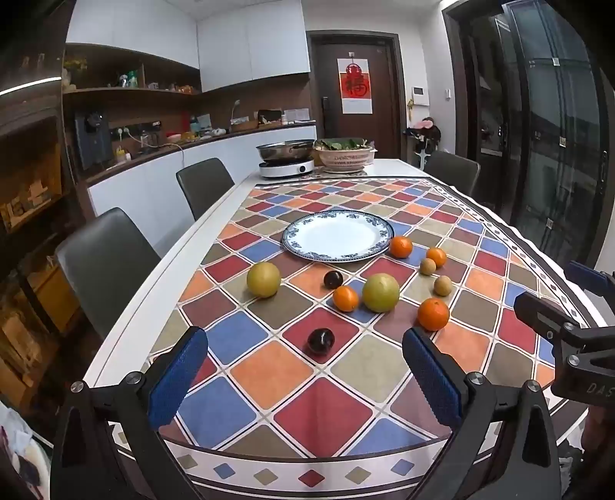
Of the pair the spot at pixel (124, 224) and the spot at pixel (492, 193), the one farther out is the spot at pixel (492, 193).
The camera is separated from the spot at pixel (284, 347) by 25.4 centimeters.
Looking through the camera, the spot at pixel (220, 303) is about 32.8 centimeters away.
